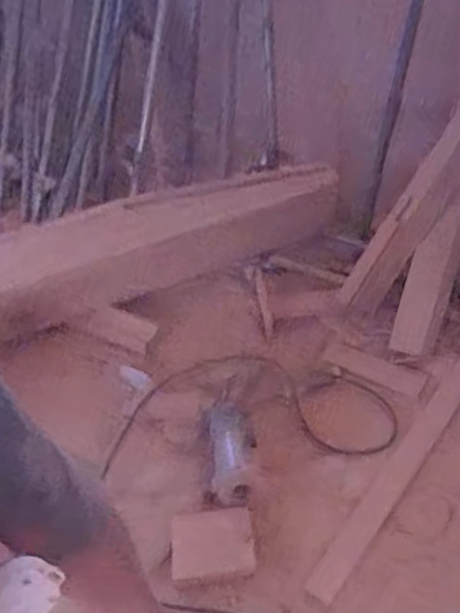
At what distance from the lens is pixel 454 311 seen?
4.894 feet

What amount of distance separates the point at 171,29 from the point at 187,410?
1114 mm

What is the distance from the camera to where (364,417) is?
4.207 ft

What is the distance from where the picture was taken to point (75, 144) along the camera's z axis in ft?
6.718

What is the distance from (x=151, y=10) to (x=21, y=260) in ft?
2.408

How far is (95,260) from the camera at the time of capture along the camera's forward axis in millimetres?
1681

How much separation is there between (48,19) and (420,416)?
146.7 cm

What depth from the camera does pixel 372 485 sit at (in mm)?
1186

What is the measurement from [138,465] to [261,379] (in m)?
0.296

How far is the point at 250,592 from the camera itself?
971 millimetres

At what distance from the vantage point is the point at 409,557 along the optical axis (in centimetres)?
104.7

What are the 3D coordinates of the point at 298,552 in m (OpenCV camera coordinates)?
(0.121, 0.438, 1.142)

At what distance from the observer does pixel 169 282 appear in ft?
5.393

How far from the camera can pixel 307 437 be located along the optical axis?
1.264 metres

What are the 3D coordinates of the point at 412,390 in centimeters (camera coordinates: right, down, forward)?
(36.6, 17.3, 131.4)

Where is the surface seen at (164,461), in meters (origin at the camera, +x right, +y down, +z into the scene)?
(-0.118, 0.291, 1.243)

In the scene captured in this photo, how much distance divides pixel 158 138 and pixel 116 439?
111.3 cm
